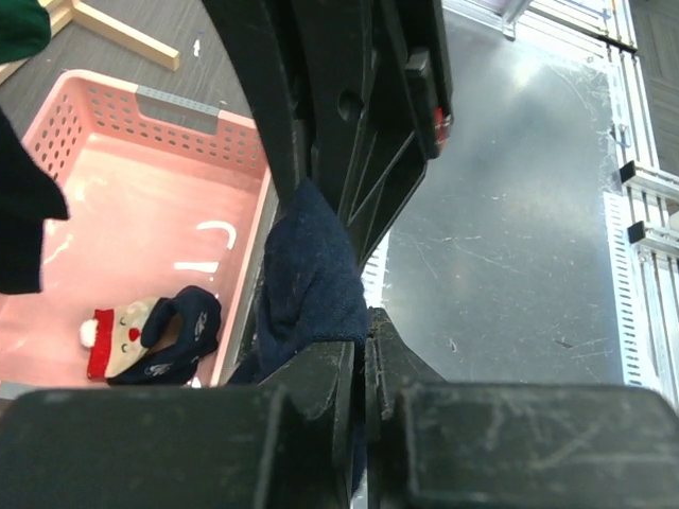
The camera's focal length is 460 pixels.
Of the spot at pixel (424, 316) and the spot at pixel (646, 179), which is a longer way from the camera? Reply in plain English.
Farther: the spot at pixel (646, 179)
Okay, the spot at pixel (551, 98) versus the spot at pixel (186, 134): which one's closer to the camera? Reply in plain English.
The spot at pixel (186, 134), by the look of it.
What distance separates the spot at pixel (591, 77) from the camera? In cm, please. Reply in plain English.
Somewhere near 80.6cm.
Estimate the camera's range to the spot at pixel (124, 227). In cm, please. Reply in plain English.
That's 47.8cm.
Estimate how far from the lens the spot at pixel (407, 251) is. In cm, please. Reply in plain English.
Around 55.6cm.
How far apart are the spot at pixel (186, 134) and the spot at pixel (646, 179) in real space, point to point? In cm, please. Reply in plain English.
Best guess: 68.6cm.
